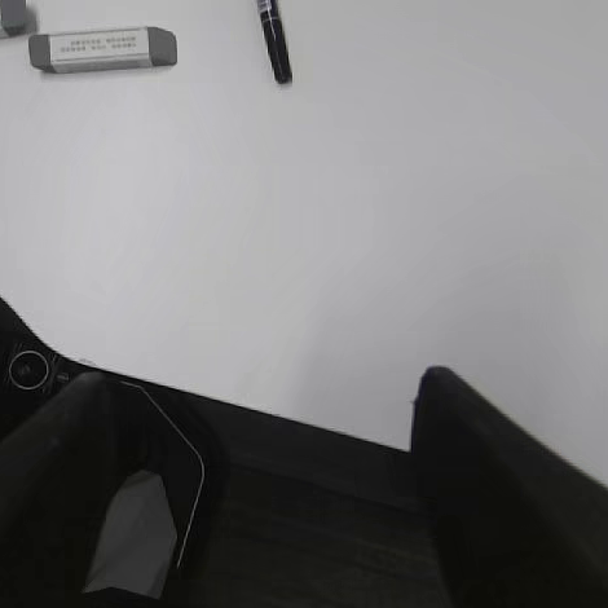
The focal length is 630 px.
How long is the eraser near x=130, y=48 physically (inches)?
Estimated 2.6 inches.
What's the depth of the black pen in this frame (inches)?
Looks like 11.4 inches.
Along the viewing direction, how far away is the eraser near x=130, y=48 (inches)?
Approximately 11.3 inches.
